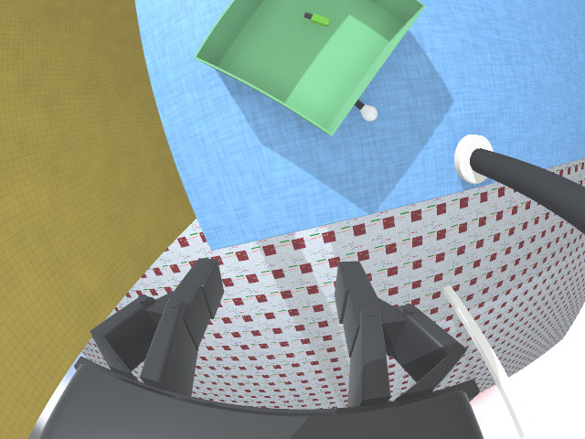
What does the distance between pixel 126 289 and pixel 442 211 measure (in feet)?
4.727

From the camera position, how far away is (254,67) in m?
0.300

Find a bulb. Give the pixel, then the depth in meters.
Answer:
(366, 111), 0.303 meters

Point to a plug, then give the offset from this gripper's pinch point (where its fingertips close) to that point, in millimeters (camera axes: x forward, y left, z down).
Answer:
[317, 19], offset (141, -44, -322)

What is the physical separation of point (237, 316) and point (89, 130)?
149.3cm

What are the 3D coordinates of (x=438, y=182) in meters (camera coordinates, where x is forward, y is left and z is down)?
(0.358, -0.259, -0.066)

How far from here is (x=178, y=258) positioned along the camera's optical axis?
136.7 cm

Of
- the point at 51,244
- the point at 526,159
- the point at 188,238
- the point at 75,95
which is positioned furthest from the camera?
the point at 188,238

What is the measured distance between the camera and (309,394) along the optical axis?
202.2 cm

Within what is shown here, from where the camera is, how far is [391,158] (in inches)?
13.74

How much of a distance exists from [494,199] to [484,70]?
1.263 meters

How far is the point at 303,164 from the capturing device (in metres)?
0.362

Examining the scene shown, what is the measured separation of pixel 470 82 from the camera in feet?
0.917

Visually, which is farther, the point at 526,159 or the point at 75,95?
the point at 526,159

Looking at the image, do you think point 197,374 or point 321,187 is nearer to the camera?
point 321,187

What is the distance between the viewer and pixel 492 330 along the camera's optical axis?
5.286 ft

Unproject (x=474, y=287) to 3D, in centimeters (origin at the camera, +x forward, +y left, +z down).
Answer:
(137.5, -140.4, 52.4)

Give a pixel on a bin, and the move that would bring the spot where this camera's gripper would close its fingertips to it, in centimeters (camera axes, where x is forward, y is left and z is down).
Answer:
[308,50], offset (17.3, -3.1, -28.0)

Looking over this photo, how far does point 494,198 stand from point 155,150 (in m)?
1.755

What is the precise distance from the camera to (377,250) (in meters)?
1.272
